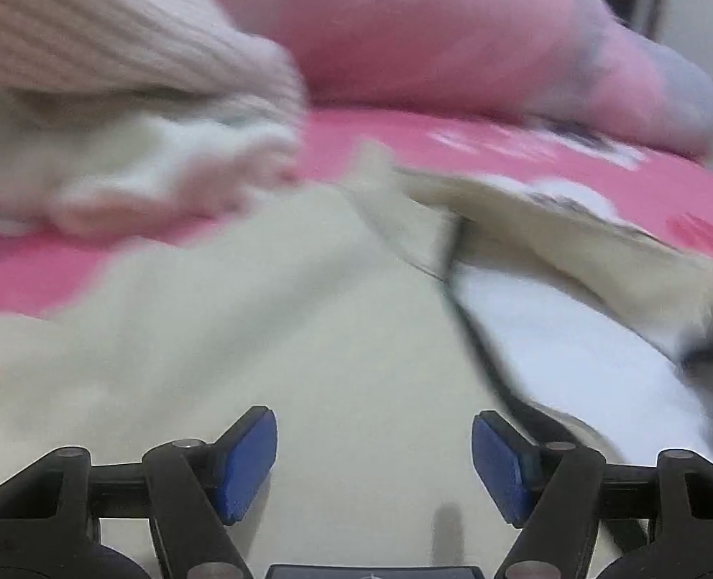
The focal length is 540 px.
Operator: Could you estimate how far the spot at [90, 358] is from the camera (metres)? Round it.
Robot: 0.18 metres
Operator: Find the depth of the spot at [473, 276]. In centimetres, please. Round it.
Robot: 31 centimetres
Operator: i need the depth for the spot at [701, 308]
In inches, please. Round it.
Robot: 10 inches
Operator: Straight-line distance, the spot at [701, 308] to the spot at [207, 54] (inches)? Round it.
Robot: 13 inches
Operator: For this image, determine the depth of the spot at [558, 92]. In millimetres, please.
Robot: 696 millimetres
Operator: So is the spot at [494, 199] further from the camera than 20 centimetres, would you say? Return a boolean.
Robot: true
